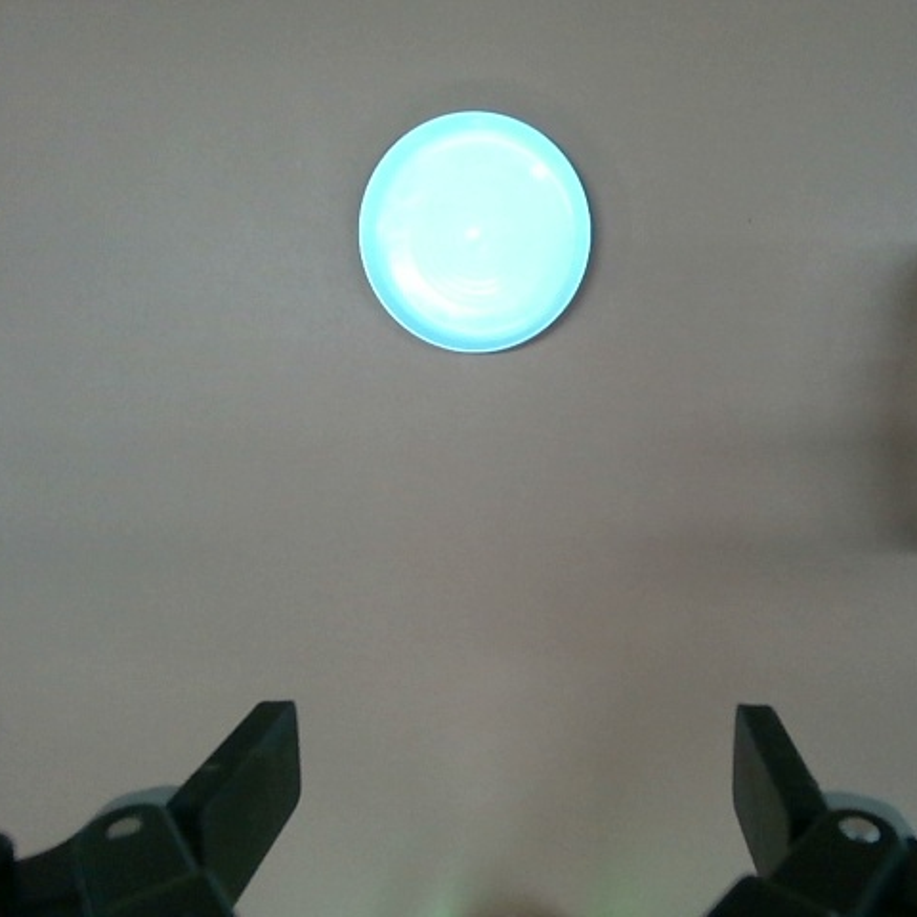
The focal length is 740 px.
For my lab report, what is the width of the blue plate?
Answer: 18.4 centimeters
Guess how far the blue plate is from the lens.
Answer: 59.6 centimeters
